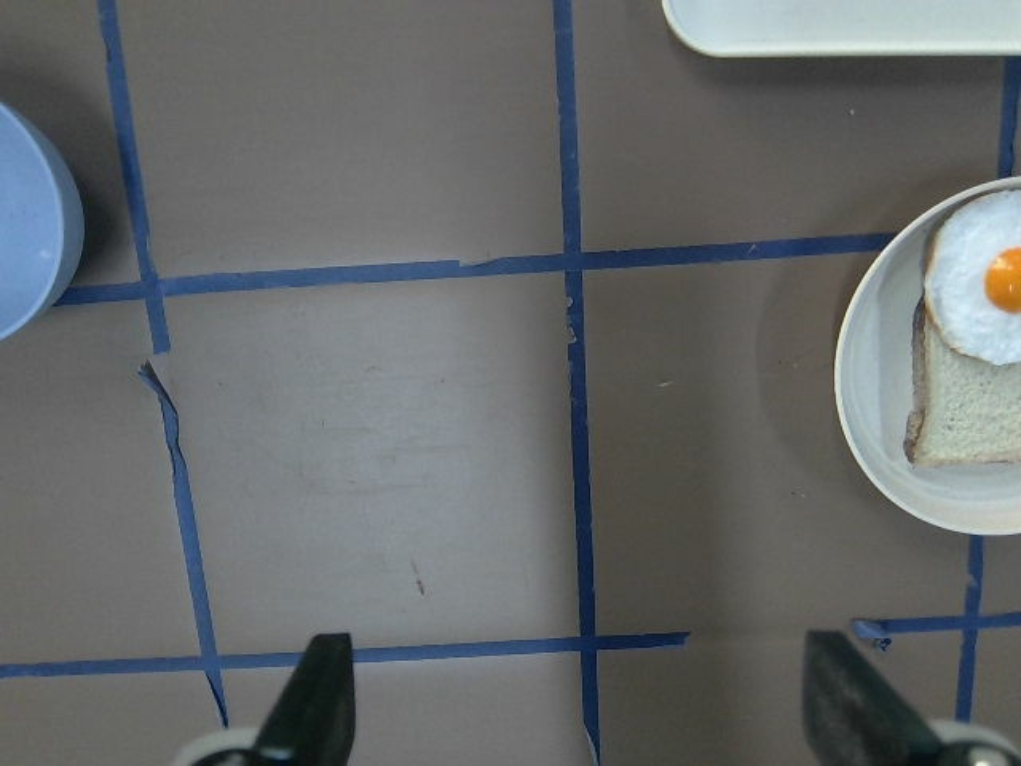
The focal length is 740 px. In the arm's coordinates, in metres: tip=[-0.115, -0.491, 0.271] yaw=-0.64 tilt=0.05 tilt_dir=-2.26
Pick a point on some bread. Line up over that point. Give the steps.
Bread: pixel (965, 415)
Going straight down, the gripper lands at: (540, 405)
Offset right in the image: about 0.239 m
Offset up in the image: about -0.008 m
Image right, in the arm's axes = (cos(yaw), sin(yaw)) = (cos(-0.64), sin(-0.64)) = (0.802, -0.597)
Image up, in the arm's axes = (-sin(yaw), cos(yaw)) = (0.597, 0.802)
Move = offset right * image right + offset up * image up = 0.239 * (0.802, -0.597) + (-0.008) * (0.597, 0.802) = (0.187, -0.149) m
Goal = tip + move = (-0.115, -0.491) + (0.187, -0.149) = (0.072, -0.640) m
Distance to move = sqrt(0.187^2 + (-0.149)^2) = 0.239 m
Already lined up (within 0.02 m)? 0.239 >= 0.02, so no
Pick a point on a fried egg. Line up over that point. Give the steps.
Fried egg: pixel (973, 270)
Going straight down, the gripper lands at: (540, 405)
Offset right in the image: about 0.229 m
Offset up in the image: about 0.074 m
Image right, in the arm's axes = (cos(yaw), sin(yaw)) = (cos(-0.64), sin(-0.64)) = (0.802, -0.597)
Image up, in the arm's axes = (-sin(yaw), cos(yaw)) = (0.597, 0.802)
Move = offset right * image right + offset up * image up = 0.229 * (0.802, -0.597) + 0.074 * (0.597, 0.802) = (0.228, -0.077) m
Goal = tip + move = (-0.115, -0.491) + (0.228, -0.077) = (0.113, -0.568) m
Distance to move = sqrt(0.228^2 + (-0.077)^2) = 0.241 m
Already lined up (within 0.02 m)? 0.241 >= 0.02, so no
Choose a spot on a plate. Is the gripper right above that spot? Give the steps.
Plate: pixel (962, 498)
Going straight down, the gripper lands at: (540, 405)
Offset right in the image: about 0.248 m
Offset up in the image: about -0.061 m
Image right, in the arm's axes = (cos(yaw), sin(yaw)) = (cos(-0.64), sin(-0.64)) = (0.802, -0.597)
Image up, in the arm's axes = (-sin(yaw), cos(yaw)) = (0.597, 0.802)
Move = offset right * image right + offset up * image up = 0.248 * (0.802, -0.597) + (-0.061) * (0.597, 0.802) = (0.162, -0.197) m
Goal = tip + move = (-0.115, -0.491) + (0.162, -0.197) = (0.047, -0.688) m
Distance to move = sqrt(0.162^2 + (-0.197)^2) = 0.255 m
Lined up (within 0.02 m)? 0.255 >= 0.02, so no
